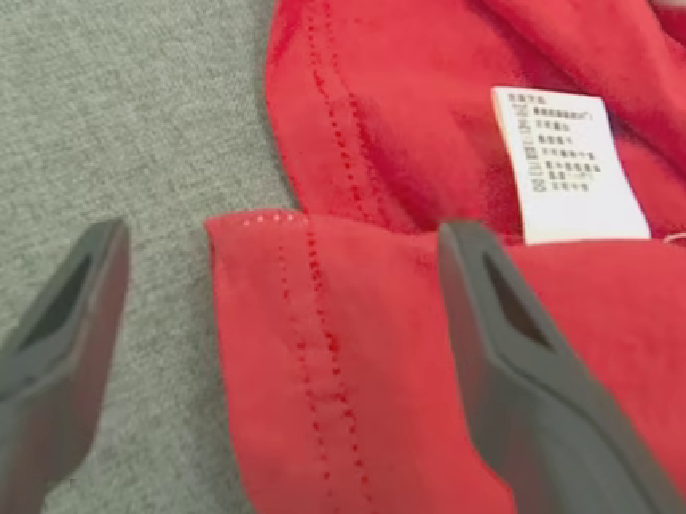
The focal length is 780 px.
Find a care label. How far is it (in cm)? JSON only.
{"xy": [565, 166], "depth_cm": 13.5}
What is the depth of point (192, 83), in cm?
14.8
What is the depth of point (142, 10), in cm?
15.4
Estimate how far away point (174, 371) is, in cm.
12.2
